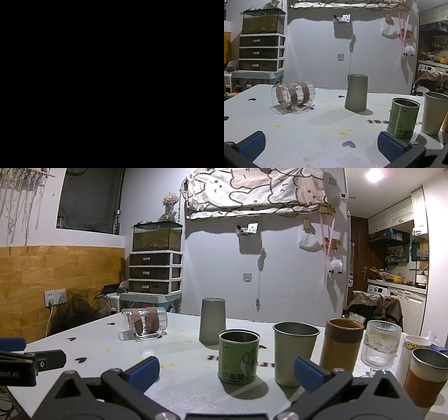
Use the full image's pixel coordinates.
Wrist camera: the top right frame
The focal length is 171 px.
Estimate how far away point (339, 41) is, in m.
1.36
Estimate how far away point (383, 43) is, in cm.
132.8
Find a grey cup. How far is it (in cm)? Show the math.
Position in the image: (356, 92)
Edges: (346, 92), (367, 94)
Size in pixels = √((367 − 346)² + (94 − 92)²) = 21 px
Actual size ≈ 7.1 cm
Depth = focal length × actual size ÷ size in pixels = 171 × 7.1 ÷ 21 = 57.8 cm
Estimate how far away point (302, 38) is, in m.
1.38
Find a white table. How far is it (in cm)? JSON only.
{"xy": [299, 132], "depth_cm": 40.1}
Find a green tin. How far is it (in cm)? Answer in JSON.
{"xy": [402, 118], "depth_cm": 37.3}
